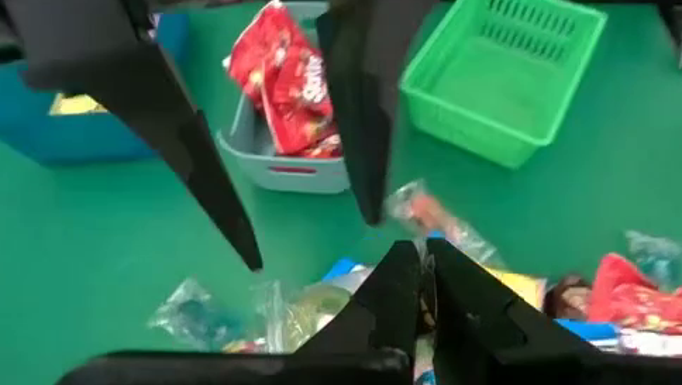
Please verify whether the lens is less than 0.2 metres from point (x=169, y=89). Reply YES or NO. YES.
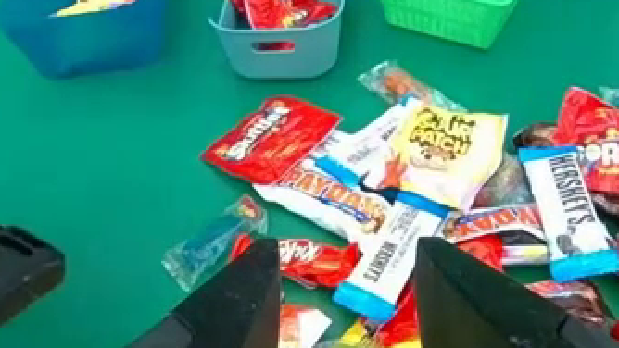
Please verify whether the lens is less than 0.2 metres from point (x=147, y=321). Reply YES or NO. NO.
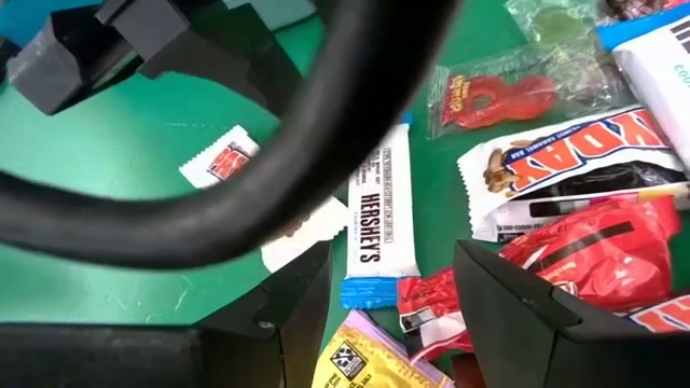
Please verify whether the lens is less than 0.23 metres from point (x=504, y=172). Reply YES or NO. YES.
